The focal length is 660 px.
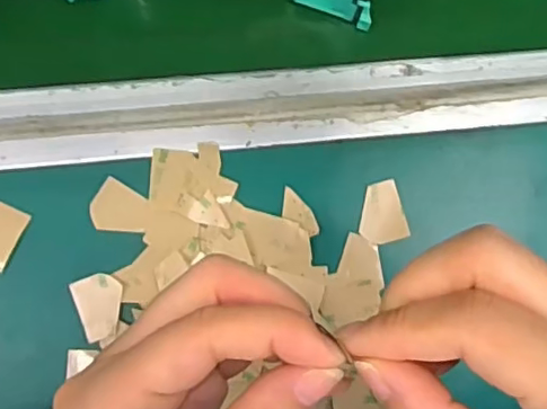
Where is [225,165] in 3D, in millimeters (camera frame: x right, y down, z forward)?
(-23, -19, 325)

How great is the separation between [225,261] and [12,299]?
160mm

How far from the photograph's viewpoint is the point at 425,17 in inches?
14.83

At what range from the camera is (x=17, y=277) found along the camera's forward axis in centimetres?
32.1

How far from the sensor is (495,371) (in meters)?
0.16

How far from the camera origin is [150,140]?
32.5cm

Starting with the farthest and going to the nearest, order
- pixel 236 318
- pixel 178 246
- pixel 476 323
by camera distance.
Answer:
pixel 178 246 > pixel 236 318 > pixel 476 323

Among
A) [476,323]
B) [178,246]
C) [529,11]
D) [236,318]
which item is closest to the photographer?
[476,323]

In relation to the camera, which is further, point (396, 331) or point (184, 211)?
point (184, 211)

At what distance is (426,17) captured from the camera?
1.235 feet

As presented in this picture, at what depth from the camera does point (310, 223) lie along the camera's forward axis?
0.32 meters

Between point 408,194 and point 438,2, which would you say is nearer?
point 408,194

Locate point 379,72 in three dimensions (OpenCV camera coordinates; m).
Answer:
(0.053, -0.067, 0.330)

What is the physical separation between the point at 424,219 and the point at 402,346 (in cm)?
15.6

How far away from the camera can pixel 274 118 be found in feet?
1.07

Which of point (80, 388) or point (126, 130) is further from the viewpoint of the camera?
point (126, 130)

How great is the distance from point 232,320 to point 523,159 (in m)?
0.21

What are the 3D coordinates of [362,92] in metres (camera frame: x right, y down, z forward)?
(0.045, -0.056, 0.328)

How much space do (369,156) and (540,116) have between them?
92 mm

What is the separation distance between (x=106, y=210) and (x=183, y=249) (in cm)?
4.1

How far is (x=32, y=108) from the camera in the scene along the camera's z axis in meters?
0.33

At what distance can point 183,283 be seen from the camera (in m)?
0.20

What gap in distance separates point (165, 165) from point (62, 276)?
0.232 ft
